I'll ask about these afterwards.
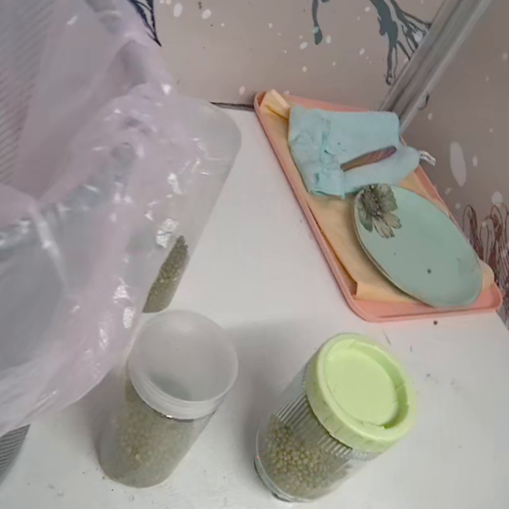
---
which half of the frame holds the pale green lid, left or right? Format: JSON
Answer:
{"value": "right"}
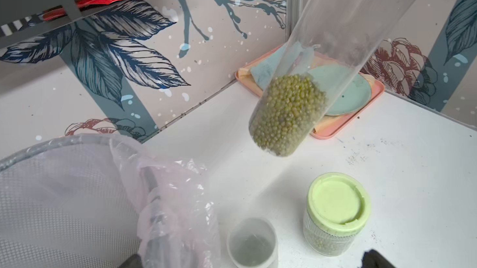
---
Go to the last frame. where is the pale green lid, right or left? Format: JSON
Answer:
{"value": "right"}
